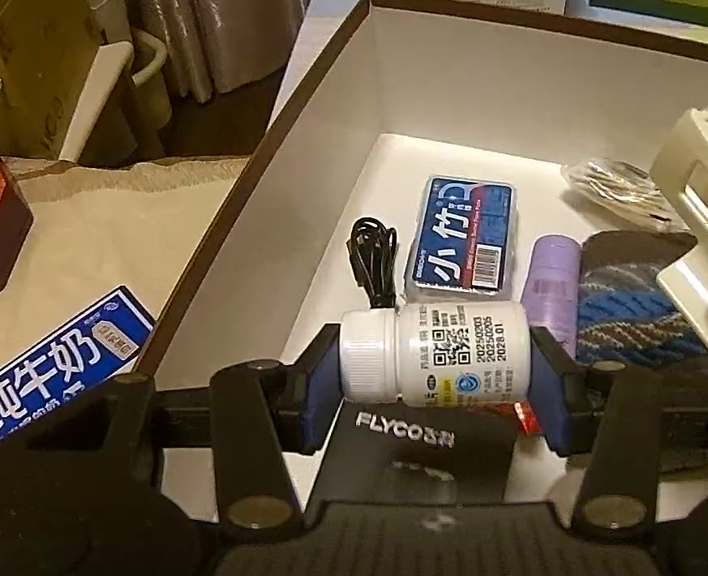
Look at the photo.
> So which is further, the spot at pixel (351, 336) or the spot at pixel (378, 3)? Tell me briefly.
My answer is the spot at pixel (378, 3).
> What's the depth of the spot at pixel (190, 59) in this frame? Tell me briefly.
Approximately 150.9 cm.
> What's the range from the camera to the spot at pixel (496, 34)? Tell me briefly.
Its depth is about 32.1 cm.
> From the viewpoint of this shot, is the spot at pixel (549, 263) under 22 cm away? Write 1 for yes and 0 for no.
0
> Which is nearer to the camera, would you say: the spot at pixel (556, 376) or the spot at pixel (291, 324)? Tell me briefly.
Closer: the spot at pixel (556, 376)
